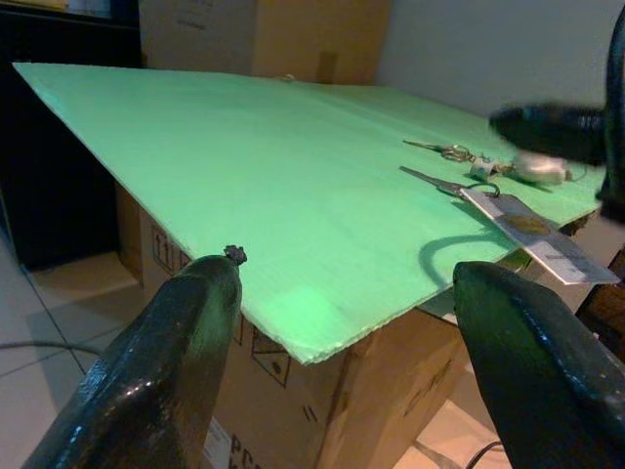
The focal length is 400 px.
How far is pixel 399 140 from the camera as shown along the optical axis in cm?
39.6

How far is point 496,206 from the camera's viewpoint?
0.248 m

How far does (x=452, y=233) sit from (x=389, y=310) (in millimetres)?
90

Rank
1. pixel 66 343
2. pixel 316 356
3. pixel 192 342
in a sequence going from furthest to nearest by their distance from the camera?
1. pixel 66 343
2. pixel 316 356
3. pixel 192 342

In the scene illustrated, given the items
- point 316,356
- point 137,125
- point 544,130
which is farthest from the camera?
point 137,125

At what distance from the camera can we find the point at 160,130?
0.305 m

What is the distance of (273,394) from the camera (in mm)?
365

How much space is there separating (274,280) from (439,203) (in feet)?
0.481

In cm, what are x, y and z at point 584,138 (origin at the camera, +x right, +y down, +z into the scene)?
(12.7, -4.6, 18.4)

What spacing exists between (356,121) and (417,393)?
346 millimetres

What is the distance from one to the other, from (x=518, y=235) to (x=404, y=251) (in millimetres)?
71

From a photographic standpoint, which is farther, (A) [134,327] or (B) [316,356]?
(B) [316,356]

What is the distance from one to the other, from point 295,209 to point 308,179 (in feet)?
0.164

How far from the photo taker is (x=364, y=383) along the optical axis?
0.328 meters

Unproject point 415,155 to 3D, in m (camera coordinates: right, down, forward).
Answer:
(0.090, -0.071, 0.354)

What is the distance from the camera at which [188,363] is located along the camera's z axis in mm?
64

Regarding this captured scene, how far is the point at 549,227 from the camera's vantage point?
23.3cm

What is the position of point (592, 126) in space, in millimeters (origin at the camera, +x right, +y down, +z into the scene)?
(127, -50, 180)

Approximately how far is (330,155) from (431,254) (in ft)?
0.479

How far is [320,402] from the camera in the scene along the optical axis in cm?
32.2

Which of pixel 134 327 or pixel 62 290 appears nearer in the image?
pixel 134 327

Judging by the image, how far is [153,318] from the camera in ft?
0.219

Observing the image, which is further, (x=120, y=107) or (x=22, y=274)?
(x=22, y=274)
